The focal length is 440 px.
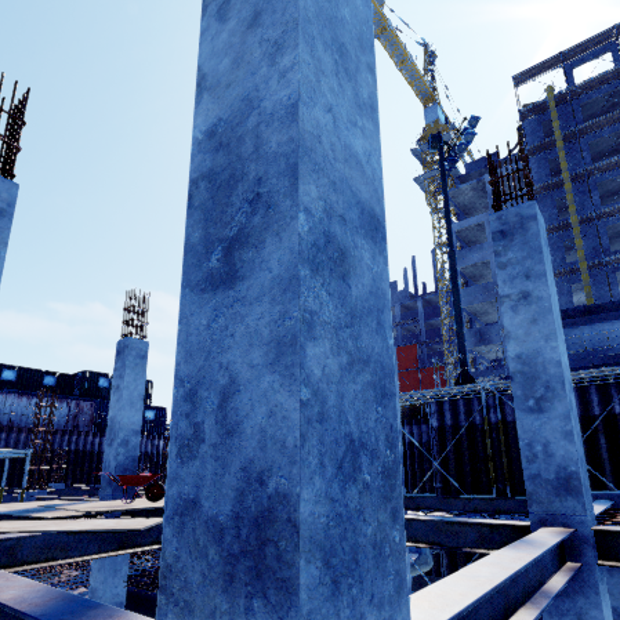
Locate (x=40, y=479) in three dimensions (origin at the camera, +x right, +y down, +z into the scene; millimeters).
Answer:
(-8550, 5428, 13764)

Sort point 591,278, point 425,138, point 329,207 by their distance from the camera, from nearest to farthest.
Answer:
1. point 329,207
2. point 591,278
3. point 425,138

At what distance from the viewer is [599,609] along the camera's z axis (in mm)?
4370

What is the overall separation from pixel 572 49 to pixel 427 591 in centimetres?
5018

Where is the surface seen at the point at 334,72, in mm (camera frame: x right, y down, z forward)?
(103, -963, 1893)

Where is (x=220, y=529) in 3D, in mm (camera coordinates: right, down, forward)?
(-272, 669, 1295)

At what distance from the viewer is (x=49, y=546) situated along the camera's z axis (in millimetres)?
5152

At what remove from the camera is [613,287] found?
34.1 metres

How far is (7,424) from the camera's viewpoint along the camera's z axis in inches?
1101

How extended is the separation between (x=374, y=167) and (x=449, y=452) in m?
14.9

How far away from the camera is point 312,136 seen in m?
1.63

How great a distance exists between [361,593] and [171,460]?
0.76 meters

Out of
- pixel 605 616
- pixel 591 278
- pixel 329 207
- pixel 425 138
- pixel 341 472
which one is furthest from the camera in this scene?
pixel 425 138

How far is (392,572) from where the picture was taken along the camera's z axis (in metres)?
1.42

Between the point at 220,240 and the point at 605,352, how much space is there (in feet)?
59.3

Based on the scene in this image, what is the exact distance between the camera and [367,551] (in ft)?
4.39

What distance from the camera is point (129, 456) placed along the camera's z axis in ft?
36.2

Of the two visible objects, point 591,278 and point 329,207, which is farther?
point 591,278

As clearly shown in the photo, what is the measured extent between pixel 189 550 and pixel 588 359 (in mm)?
18309

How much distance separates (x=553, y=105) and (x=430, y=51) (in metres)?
35.8

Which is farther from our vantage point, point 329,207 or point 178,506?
point 329,207

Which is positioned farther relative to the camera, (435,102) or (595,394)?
(435,102)

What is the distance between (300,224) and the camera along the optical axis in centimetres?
145
